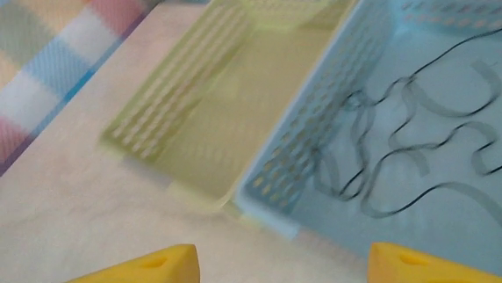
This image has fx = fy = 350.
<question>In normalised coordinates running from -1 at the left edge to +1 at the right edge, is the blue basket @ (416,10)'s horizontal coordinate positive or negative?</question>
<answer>Positive</answer>
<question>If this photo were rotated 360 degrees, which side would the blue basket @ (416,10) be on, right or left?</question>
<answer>Right</answer>
